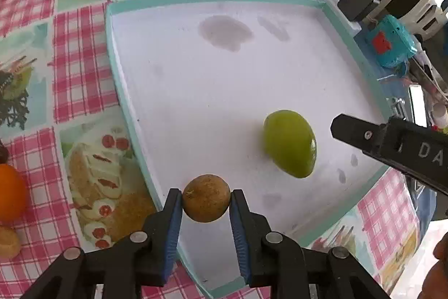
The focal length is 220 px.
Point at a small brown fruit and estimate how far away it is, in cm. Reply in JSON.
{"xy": [206, 196], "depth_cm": 11.3}
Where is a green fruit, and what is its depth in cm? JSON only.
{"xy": [289, 137], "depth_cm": 14.7}
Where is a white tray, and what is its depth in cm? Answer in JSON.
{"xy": [200, 81], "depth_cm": 18.0}
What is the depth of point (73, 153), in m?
0.141
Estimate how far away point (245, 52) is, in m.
0.203
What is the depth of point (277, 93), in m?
0.197
